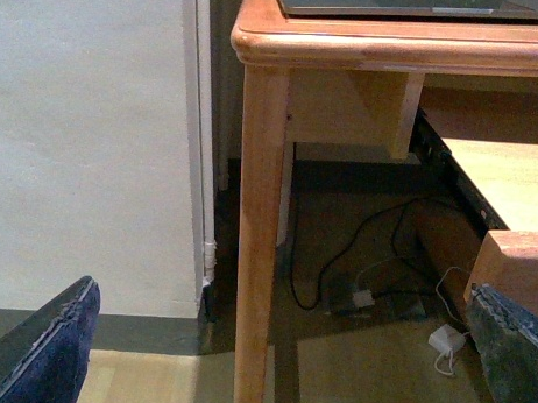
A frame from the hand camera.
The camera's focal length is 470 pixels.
The separation between the fingertips and the desk leg at column 259, row 263 measures 14.9 inches.
